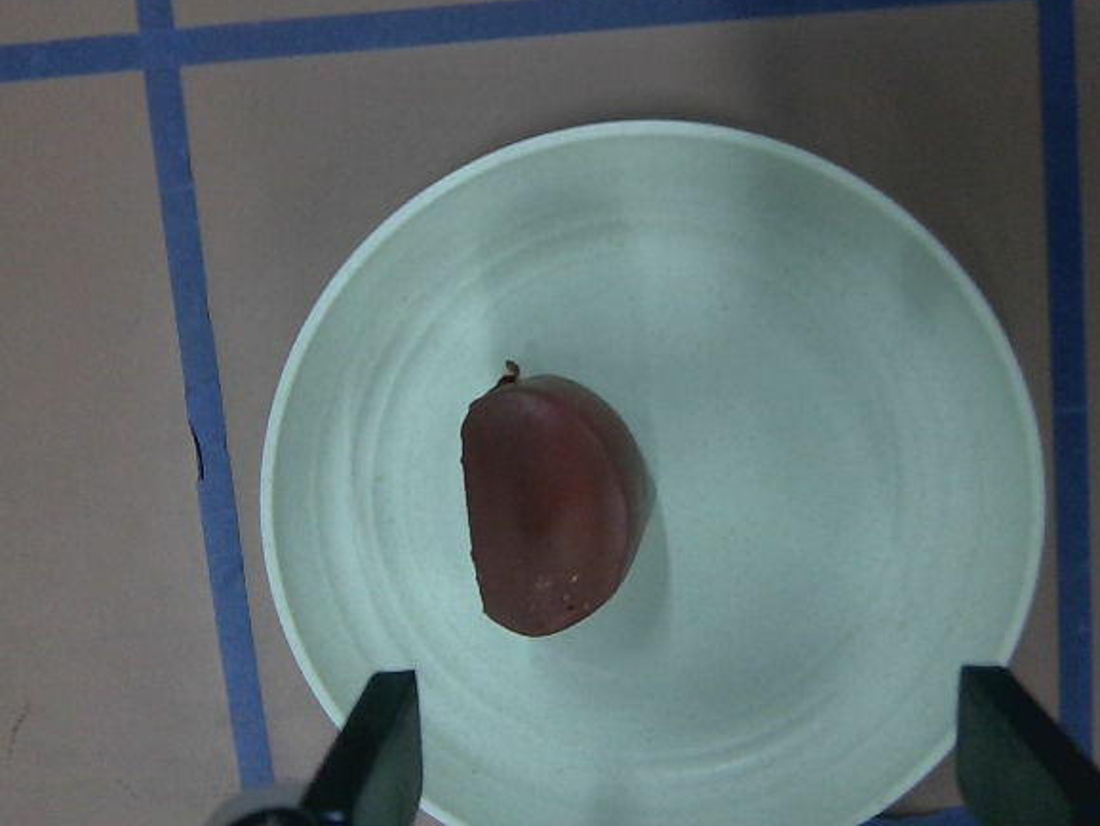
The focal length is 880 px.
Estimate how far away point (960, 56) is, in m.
0.23
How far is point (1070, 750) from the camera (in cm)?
11.6
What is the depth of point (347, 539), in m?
0.24
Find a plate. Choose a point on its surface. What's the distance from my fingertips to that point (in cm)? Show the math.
Where the fingertips would meet: at (682, 688), depth ≈ 16.0 cm
Plate: at (813, 379), depth ≈ 24.1 cm
Ahead = object depth - fingertip depth = 24.1 - 16.0 = 8.1 cm
Right of the fingertips ≈ 4.2 cm
Down from the fingertips ≈ -5.5 cm
Straight-line distance = √(ahead² + right² + down²) = √(8.1² + 4.2² + (-5.5)²) = 10.7 cm
